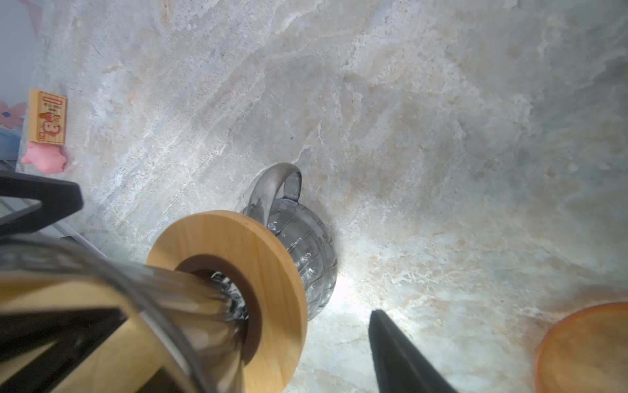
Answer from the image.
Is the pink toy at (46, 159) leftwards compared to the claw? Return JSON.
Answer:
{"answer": true}
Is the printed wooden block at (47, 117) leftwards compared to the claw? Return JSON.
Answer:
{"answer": true}
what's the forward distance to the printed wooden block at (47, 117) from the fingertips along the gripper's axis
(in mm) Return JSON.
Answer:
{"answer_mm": 237}
